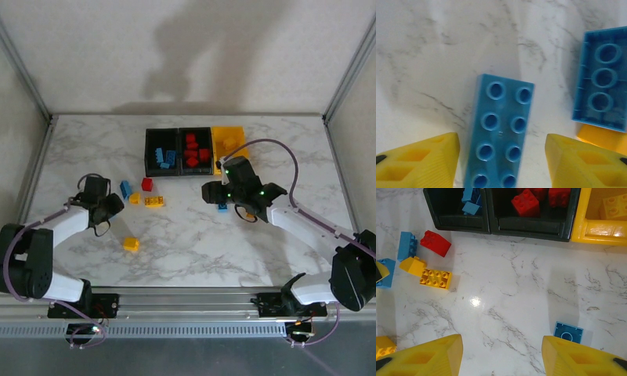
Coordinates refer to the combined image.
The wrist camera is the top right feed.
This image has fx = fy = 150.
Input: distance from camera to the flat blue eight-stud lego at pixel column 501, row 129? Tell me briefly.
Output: 8.1 cm from the camera.
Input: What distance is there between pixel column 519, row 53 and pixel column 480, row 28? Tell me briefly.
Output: Roughly 3.1 cm in a straight line.
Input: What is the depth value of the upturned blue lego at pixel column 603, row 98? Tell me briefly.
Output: Depth: 10.0 cm.
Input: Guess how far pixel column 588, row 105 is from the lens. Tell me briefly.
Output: 10.4 cm or so.
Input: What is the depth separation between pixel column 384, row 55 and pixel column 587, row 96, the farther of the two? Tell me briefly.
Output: by 2.3 cm
